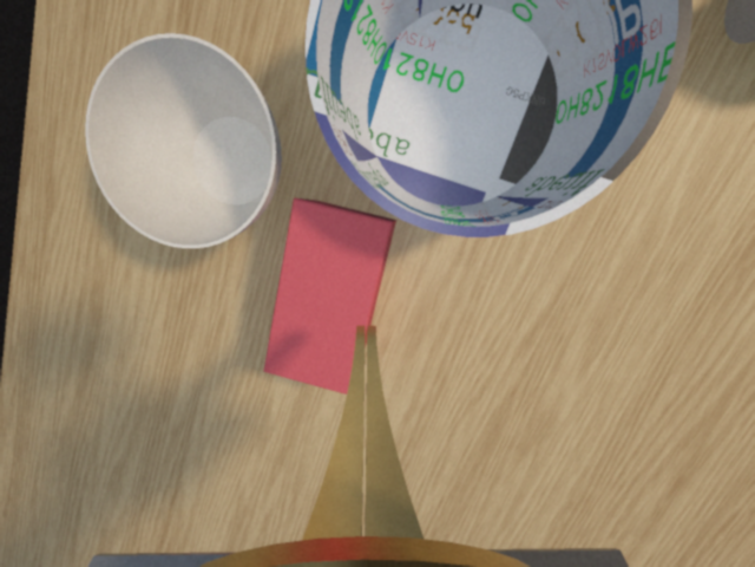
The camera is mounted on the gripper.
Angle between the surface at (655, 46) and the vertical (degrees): 3
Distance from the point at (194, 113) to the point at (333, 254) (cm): 10.7
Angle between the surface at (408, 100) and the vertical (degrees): 90
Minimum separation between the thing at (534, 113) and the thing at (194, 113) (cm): 2.4
